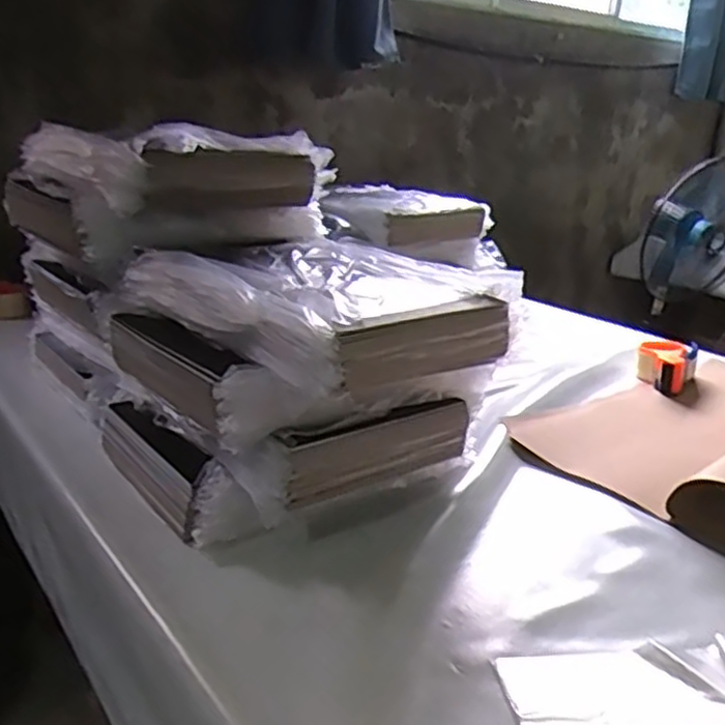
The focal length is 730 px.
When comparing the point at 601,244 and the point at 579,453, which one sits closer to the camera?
the point at 579,453

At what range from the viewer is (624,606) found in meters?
0.70

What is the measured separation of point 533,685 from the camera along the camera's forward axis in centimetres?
59.6

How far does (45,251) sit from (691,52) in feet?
7.43

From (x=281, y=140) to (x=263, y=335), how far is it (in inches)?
16.65

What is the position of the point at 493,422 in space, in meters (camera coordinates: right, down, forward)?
(0.198, 0.090, 1.102)

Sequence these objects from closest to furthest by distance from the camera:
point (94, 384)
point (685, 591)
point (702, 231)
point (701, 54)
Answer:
point (685, 591) → point (94, 384) → point (702, 231) → point (701, 54)

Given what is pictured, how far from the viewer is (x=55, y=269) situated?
109.6cm

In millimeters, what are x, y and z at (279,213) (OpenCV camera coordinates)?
(-118, -211, 1035)

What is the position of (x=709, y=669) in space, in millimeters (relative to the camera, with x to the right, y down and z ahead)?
(304, 269, 637)

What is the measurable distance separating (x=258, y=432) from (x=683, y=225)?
73.39 inches

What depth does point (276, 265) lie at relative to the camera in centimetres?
87.9

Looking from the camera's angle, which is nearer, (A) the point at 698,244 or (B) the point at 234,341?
(B) the point at 234,341

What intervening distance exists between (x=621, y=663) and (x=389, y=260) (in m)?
0.52

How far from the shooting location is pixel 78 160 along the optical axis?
0.93m

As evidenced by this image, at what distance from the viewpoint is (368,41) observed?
1.76 m

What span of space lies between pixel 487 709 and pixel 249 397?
0.34 meters

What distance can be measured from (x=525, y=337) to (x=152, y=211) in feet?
3.02

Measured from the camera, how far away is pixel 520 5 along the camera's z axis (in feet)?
7.01

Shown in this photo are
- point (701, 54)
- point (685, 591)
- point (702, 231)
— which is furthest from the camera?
point (701, 54)

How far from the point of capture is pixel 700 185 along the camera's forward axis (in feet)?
7.07

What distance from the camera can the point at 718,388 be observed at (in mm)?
1244

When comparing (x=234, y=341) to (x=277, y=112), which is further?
(x=277, y=112)
